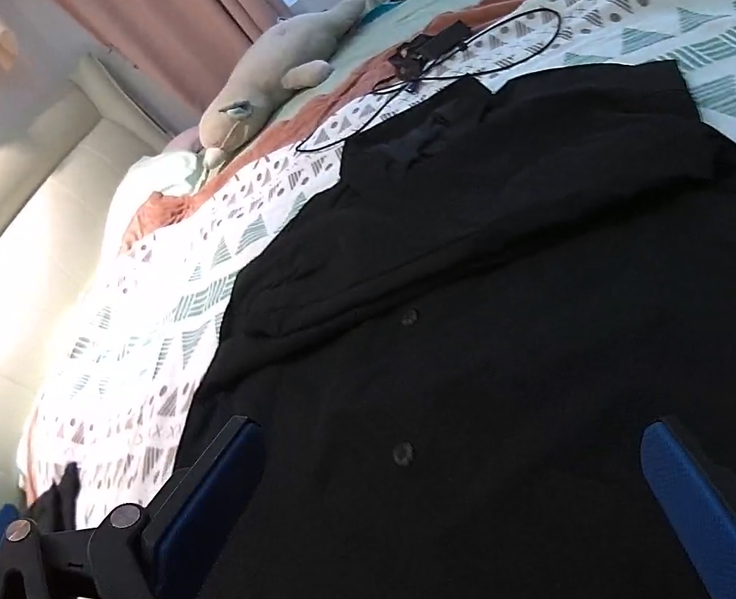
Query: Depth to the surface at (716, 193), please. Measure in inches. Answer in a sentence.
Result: From the lens, the surface at (716, 193) is about 7.9 inches away.
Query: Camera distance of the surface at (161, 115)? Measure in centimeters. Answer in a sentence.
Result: From the viewpoint of this photo, the surface at (161, 115) is 158.4 centimeters away.
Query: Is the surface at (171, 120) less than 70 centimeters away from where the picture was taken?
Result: nope
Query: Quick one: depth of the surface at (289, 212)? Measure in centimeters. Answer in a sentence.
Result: The surface at (289, 212) has a depth from the camera of 62.0 centimeters.
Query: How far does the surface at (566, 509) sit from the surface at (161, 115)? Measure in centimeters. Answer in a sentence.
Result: The direct distance between the surface at (161, 115) and the surface at (566, 509) works out to 189.4 centimeters.
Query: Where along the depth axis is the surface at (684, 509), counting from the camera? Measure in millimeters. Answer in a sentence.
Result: From where the picture was taken, the surface at (684, 509) is about 68 millimeters away.
